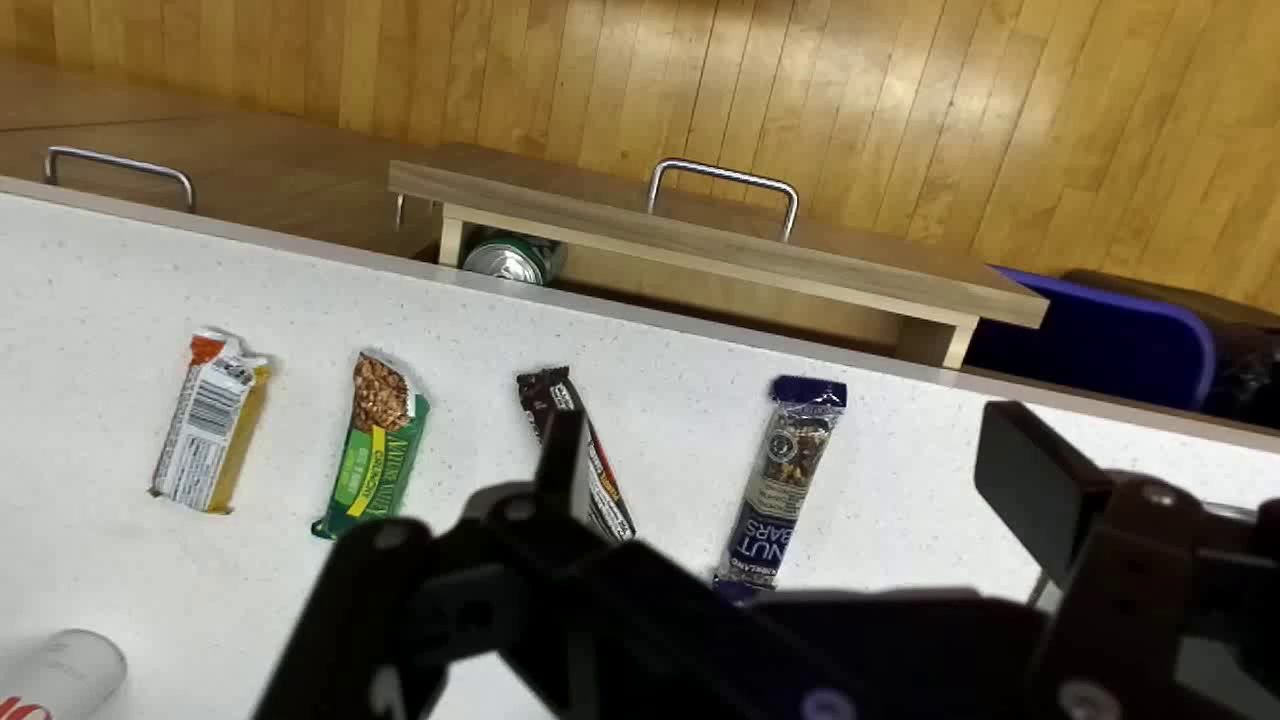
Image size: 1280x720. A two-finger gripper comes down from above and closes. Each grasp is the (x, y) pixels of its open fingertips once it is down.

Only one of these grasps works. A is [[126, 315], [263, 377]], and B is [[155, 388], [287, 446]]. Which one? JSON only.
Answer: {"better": "B", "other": "finger_hits_object"}

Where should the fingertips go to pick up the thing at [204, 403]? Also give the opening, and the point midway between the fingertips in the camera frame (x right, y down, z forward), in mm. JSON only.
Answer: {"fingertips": [[172, 404], [266, 444]], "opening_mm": 61, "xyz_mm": [-268, 46, 458]}

